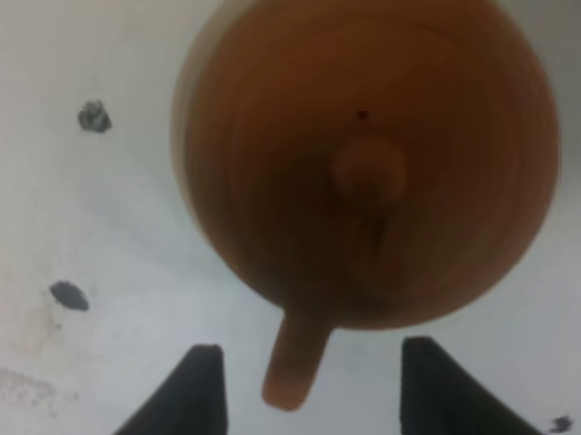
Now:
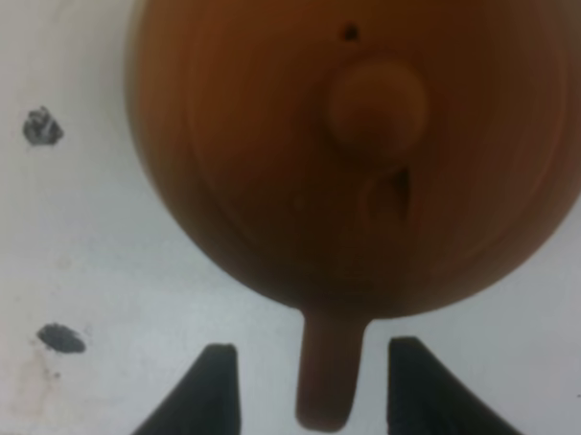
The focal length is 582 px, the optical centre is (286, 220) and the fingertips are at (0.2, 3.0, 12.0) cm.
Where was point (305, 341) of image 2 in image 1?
[282, 332]
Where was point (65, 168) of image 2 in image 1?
[107, 154]
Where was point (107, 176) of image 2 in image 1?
[141, 168]
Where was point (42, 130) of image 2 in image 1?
[94, 119]
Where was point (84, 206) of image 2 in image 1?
[116, 188]
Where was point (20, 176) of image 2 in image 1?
[67, 153]
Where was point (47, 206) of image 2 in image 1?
[84, 182]
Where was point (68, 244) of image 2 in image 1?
[94, 217]
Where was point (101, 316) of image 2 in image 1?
[107, 283]
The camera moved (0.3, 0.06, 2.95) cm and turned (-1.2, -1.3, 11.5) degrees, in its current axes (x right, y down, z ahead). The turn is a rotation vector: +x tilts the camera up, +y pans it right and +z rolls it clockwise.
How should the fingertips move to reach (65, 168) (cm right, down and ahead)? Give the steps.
Same point in image 1: (107, 154)
Lens distortion: small
Without the rotation = (107, 154) rotated by (1.2, 1.3, -11.5) degrees = (110, 178)
Disparity in x = 110 - 65 = 45 px
Pixels from centre = 110 - 286 = -176 px
Depth = (focal length * move right - pixels from centre * move ahead) / disparity = (582 * 0.3 - (-176) * 2.95) / 45 = (174.6 - (-519.2)) / 45 = 693.8 / 45 = 15.4 cm
Right of the camera = (x - centre x) * depth / focal length = (65 - 286) * 15.4 / 582 = -5.8 cm
Down from the camera = (y - centre y) * depth / focal length = (168 - 220) * 15.4 / 582 = -1.4 cm
From the fingertips = (right, down, depth) - fingertips = (-5.8, -1.4, 15.4) - (0.2, 3.0, 12.0) = (-6.0, -4.4, 3.4) cm
Between the fingers? no
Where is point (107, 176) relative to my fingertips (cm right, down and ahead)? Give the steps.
Same point in image 1: (141, 168)
Lens distortion: small
Without the rotation = (141, 168) rotated by (1.2, 1.3, -11.5) degrees = (146, 185)
Disparity in x = 146 - 107 = 39 px
Pixels from centre = 146 - 286 = -140 px
Depth = (focal length * move right - pixels from centre * move ahead) / disparity = (582 * 0.3 - (-140) * 2.95) / 39 = (174.6 - (-413)) / 39 = 587.6 / 39 = 15.1 cm
Right of the camera = (x - centre x) * depth / focal length = (107 - 286) * 15.1 / 582 = -4.6 cm
Down from the camera = (y - centre y) * depth / focal length = (176 - 220) * 15.1 / 582 = -1.1 cm
From the fingertips = (right, down, depth) - fingertips = (-4.6, -1.1, 15.1) - (0.2, 3.0, 12.0) = (-4.8, -4.1, 3.1) cm
Between the fingers? no
